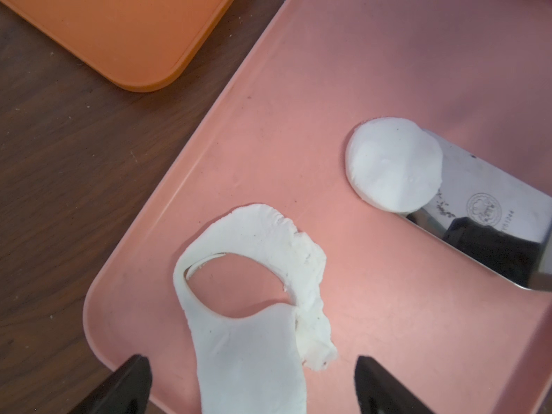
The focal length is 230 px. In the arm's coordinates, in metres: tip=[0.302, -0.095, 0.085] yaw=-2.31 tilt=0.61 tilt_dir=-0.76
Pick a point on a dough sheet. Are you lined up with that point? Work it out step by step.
Dough sheet: at (239, 232)
Spot straight below the gripper: (248, 307)
Offset right in the picture ≈ -0.005 m
Offset up in the picture ≈ 0.047 m
Picture right, in the arm's axes = (cos(yaw), sin(yaw)) = (cos(-2.31), sin(-2.31)) = (-0.674, -0.739)
Picture up, in the arm's axes = (-sin(yaw), cos(yaw)) = (0.739, -0.674)
Move = offset right · picture right + offset up · picture up = -0.005 · (-0.674, -0.739) + 0.047 · (0.739, -0.674) = (0.038, -0.028) m
Goal = tip + move = (0.302, -0.095) + (0.038, -0.028) = (0.340, -0.123) m
Length of the move = √(0.038² + (-0.028)²) = 0.047 m
Lined up (within 0.02 m)? 0.047 ≥ 0.02, so no
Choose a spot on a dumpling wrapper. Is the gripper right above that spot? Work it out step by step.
Dumpling wrapper: at (392, 165)
Spot straight below the gripper: (248, 307)
Offset right in the picture ≈ 0.101 m
Offset up in the picture ≈ 0.089 m
Picture right, in the arm's axes = (cos(yaw), sin(yaw)) = (cos(-2.31), sin(-2.31)) = (-0.674, -0.739)
Picture up, in the arm's axes = (-sin(yaw), cos(yaw)) = (0.739, -0.674)
Move = offset right · picture right + offset up · picture up = 0.101 · (-0.674, -0.739) + 0.089 · (0.739, -0.674) = (-0.002, -0.135) m
Goal = tip + move = (0.302, -0.095) + (-0.002, -0.135) = (0.300, -0.230) m
Length of the move = √((-0.002)² + (-0.135)²) = 0.135 m
Lined up (within 0.02 m)? 0.135 ≥ 0.02, so no
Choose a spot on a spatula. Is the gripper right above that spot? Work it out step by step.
Spatula: at (493, 224)
Spot straight below the gripper: (248, 307)
Offset right in the picture ≈ 0.167 m
Offset up in the picture ≈ 0.050 m
Picture right, in the arm's axes = (cos(yaw), sin(yaw)) = (cos(-2.31), sin(-2.31)) = (-0.674, -0.739)
Picture up, in the arm's axes = (-sin(yaw), cos(yaw)) = (0.739, -0.674)
Move = offset right · picture right + offset up · picture up = 0.167 · (-0.674, -0.739) + 0.050 · (0.739, -0.674) = (-0.076, -0.157) m
Goal = tip + move = (0.302, -0.095) + (-0.076, -0.157) = (0.226, -0.252) m
Length of the move = √((-0.076)² + (-0.157)²) = 0.174 m
Lined up (within 0.02 m)? 0.174 ≥ 0.02, so no
